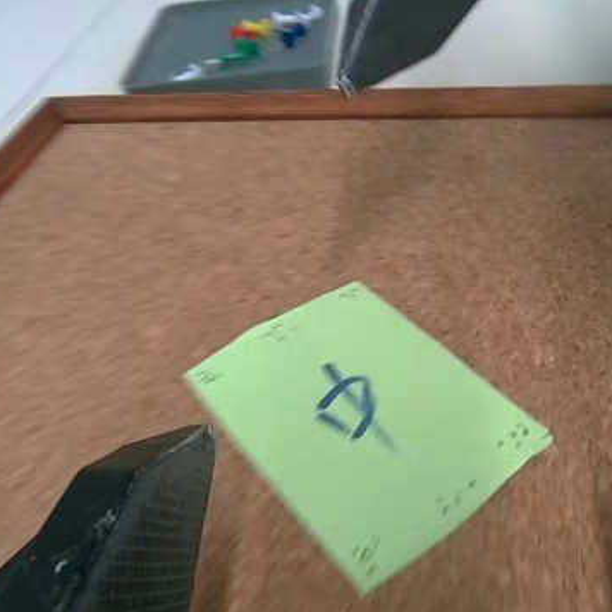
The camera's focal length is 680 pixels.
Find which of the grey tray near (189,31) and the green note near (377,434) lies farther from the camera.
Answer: The grey tray
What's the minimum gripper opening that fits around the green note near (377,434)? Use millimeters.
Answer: 52 millimeters
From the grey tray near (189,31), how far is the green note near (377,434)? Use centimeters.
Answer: 27.3 centimeters
